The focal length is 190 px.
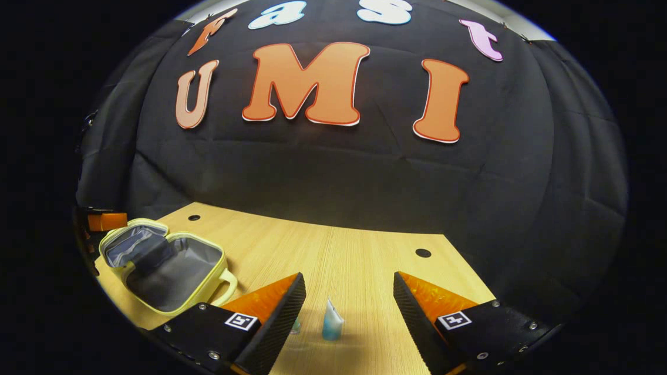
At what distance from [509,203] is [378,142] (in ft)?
1.850

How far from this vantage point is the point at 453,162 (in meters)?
0.489

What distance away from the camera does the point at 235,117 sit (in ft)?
1.700

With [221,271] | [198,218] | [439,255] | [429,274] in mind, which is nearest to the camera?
[221,271]

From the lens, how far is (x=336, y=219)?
617 mm

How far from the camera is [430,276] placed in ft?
1.335

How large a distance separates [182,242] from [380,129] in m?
0.608

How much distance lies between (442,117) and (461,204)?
12.57 inches

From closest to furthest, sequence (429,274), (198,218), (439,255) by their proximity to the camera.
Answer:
(429,274) → (439,255) → (198,218)

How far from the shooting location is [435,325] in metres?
0.057

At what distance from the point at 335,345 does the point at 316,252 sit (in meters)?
0.297

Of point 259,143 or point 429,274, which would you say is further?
point 259,143

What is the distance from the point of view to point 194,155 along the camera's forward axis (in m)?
0.594

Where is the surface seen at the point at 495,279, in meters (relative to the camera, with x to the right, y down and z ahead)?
(0.817, 0.499, 0.610)

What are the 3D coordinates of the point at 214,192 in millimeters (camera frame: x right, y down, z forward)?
(-459, 11, 649)

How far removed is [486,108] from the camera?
0.405 m

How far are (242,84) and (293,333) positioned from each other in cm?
71.4

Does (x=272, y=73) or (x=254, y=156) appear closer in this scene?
(x=272, y=73)

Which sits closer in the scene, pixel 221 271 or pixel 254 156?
pixel 221 271

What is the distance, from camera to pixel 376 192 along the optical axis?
0.559 meters

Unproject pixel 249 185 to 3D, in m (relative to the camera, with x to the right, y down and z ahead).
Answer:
(-0.282, -0.015, 0.610)

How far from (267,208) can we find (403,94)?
0.579 meters

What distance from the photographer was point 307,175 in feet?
1.854
